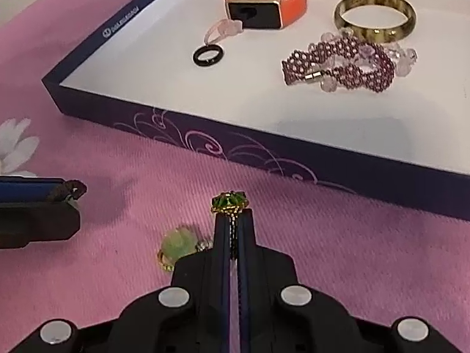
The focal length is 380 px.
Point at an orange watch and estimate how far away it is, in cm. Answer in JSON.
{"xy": [263, 2], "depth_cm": 26.2}
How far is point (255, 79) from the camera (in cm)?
24.0
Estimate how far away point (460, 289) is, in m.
0.120
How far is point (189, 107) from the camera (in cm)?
23.5
